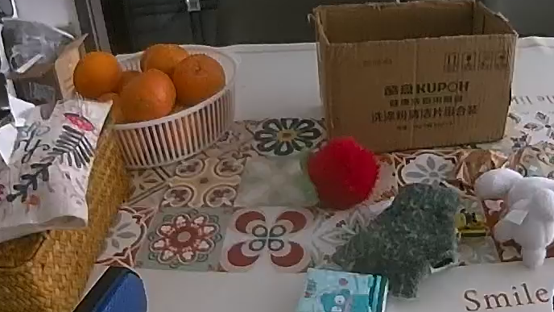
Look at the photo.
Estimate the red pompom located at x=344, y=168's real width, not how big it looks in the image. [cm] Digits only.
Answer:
7.3
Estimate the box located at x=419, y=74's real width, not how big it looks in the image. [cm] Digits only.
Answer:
23.5
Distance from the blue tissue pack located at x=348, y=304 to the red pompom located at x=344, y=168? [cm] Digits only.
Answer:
16.3
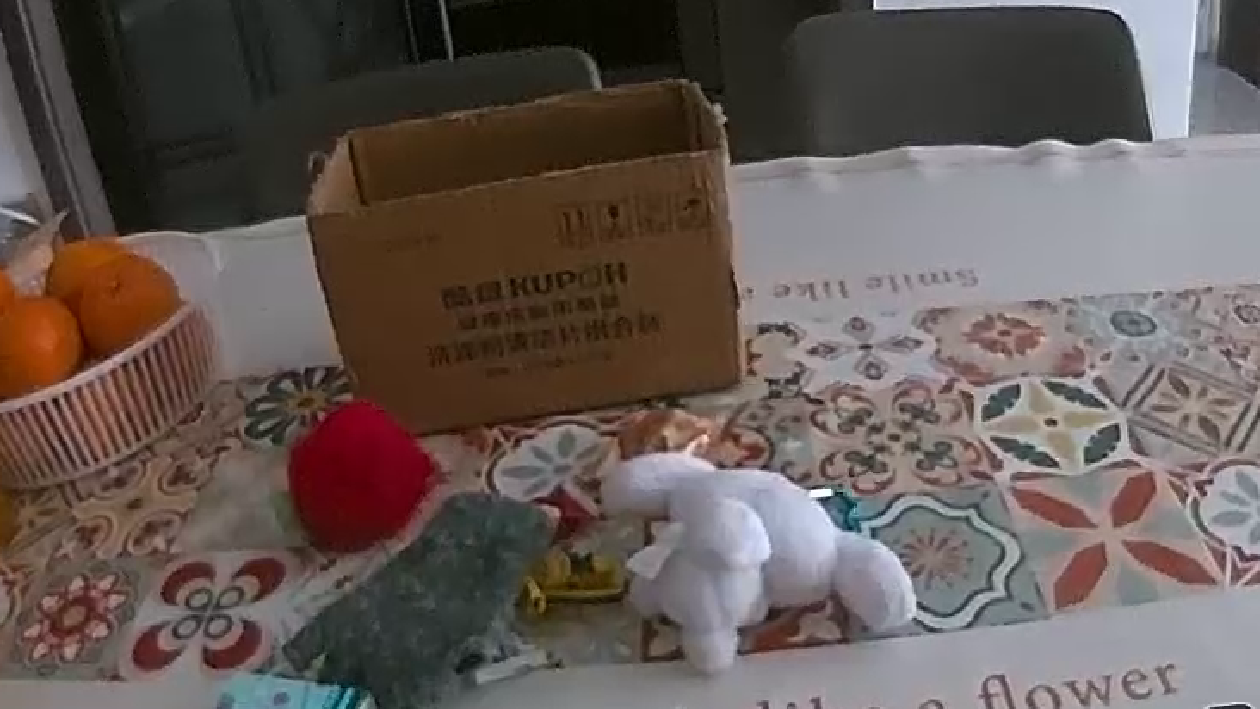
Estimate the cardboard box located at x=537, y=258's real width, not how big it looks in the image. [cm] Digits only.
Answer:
22.8
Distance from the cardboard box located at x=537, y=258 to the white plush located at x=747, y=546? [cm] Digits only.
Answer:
22.2
